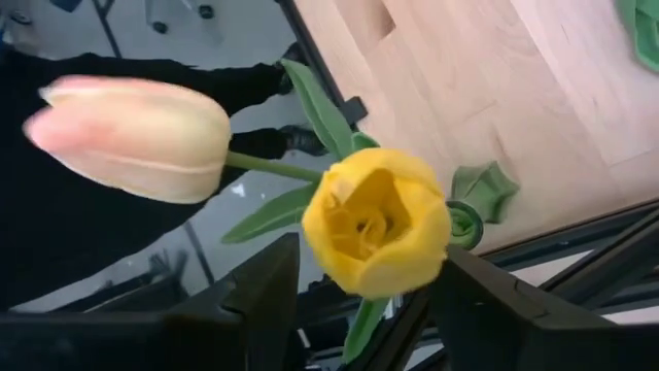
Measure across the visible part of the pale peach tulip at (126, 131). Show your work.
Real size ≈ 3.1 cm
Edge pixels: (113, 186), (140, 79)
Size in the image = √((140 − 113)² + (186 − 79)²) = 110 px
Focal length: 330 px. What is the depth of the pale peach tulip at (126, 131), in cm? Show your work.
Distance from the camera = focal length × real size / size in the image = 330 × 3.1 / 110 = 9.3 cm
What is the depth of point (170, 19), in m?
1.793
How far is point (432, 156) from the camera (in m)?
0.359
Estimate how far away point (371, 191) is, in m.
0.068
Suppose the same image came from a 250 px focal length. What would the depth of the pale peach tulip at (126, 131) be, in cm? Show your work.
Distance from the camera = focal length × real size / size in the image = 250 × 3.1 / 110 = 7.0 cm
